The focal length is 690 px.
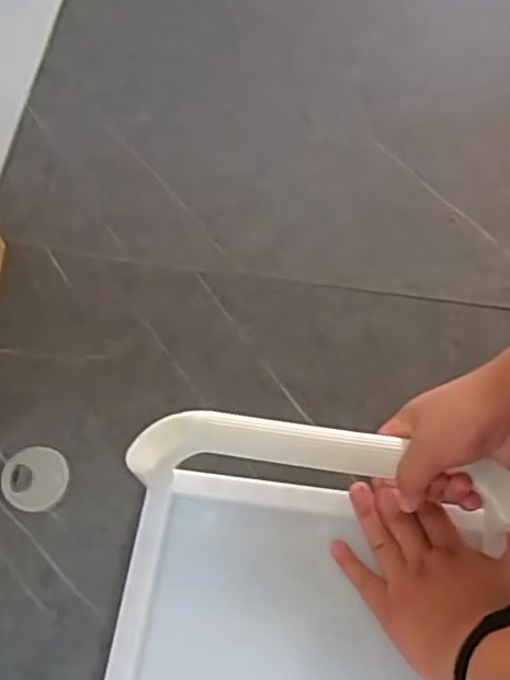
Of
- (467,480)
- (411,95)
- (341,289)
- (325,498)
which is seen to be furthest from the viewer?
(411,95)

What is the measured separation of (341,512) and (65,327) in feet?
1.048

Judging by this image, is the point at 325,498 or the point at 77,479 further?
the point at 77,479

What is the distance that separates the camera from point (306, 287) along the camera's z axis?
26.43 inches

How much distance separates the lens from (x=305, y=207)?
71.3 cm

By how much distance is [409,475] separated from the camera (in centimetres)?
46.3

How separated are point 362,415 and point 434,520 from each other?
0.443ft

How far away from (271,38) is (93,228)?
0.285 m

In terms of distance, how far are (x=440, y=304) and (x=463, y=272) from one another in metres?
0.040

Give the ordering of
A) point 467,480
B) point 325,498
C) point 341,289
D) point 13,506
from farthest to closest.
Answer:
point 341,289, point 13,506, point 325,498, point 467,480

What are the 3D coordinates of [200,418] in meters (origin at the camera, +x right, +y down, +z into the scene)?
(-0.039, 0.060, 0.514)

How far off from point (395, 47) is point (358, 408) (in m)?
0.400

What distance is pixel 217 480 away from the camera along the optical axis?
0.559 metres

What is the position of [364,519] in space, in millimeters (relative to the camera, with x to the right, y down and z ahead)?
(86, 141, 522)

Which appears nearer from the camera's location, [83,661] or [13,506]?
[83,661]

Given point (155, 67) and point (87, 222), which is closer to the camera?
point (87, 222)

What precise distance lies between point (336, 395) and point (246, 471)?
118mm

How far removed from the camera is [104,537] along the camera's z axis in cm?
59.0

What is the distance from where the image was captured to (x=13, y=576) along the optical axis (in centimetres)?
58.5

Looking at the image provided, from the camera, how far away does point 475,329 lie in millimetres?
634

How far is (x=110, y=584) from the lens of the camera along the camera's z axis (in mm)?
573

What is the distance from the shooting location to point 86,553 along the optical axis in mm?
587

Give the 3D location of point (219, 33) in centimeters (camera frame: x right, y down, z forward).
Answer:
(-3.2, -31.8, 81.2)
